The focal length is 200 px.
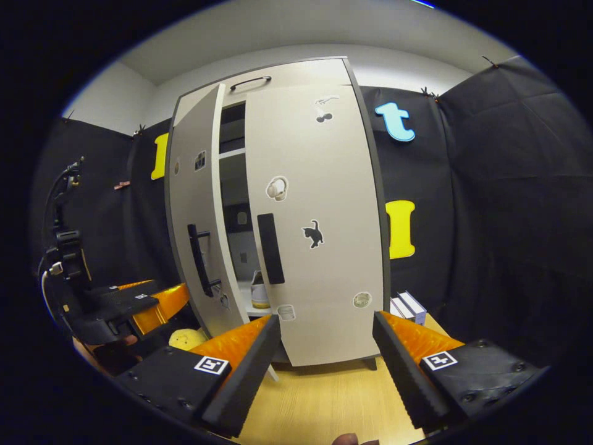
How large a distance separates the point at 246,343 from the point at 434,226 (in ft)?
3.355

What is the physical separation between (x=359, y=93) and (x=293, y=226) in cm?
39.3

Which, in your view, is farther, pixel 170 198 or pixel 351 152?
pixel 170 198

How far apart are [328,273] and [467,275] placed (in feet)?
2.840

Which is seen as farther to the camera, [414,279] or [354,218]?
[414,279]

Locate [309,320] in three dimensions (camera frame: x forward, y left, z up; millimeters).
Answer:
(399, -23, -252)

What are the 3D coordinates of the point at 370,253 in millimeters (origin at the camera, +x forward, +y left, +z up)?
(382, -151, -72)

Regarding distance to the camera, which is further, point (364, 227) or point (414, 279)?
point (414, 279)

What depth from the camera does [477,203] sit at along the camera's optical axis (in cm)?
62.2

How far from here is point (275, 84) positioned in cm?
38.9

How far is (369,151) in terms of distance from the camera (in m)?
0.370

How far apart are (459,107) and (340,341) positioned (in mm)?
1250

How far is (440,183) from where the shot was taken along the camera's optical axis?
79.4 centimetres

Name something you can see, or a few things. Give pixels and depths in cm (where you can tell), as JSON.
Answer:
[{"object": "wooden floor", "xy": [320, 402]}, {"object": "white shoe cabinet", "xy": [294, 71]}, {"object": "yellow plush toy", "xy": [186, 338], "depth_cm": 61.2}]

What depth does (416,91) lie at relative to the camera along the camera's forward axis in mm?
774

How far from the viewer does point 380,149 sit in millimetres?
823

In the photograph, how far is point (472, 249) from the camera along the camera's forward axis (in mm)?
660

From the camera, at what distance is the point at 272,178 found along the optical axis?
37.8cm
